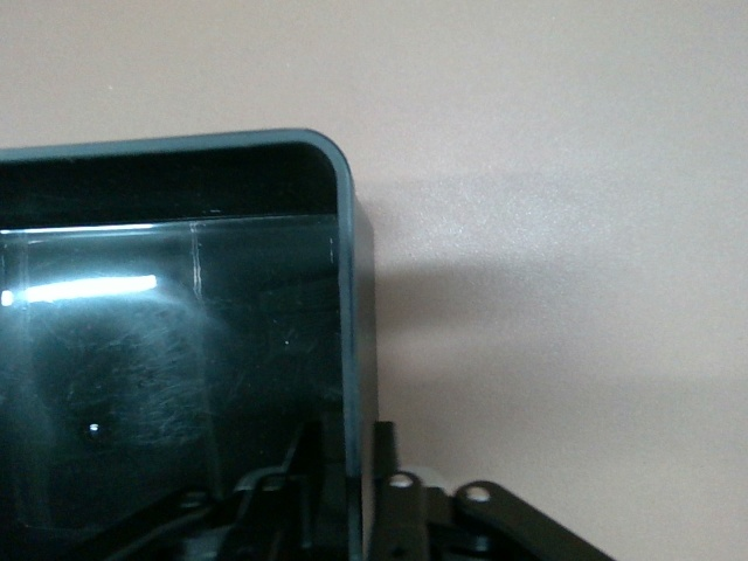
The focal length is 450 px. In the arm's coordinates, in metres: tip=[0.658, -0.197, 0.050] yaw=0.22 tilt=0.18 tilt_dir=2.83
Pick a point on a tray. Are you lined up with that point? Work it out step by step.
Tray: at (175, 351)
Going straight down, the gripper lands at: (347, 446)
Error right in the image ~ -0.087 m
Error up in the image ~ 0.028 m
Image right, in the arm's axes = (cos(yaw), sin(yaw)) = (cos(0.22), sin(0.22)) = (0.976, 0.218)
Image up, in the arm's axes = (-sin(yaw), cos(yaw)) = (-0.218, 0.976)
Move = error right * image right + error up * image up = -0.087 * (0.976, 0.218) + 0.028 * (-0.218, 0.976) = (-0.091, 0.008) m
Target = tip + move = (0.658, -0.197) + (-0.091, 0.008) = (0.567, -0.189) m
Distance to move = sqrt((-0.091)**2 + 0.008**2) = 0.091 m
Lined up (within 0.02 m)? 0.091 >= 0.02, so no
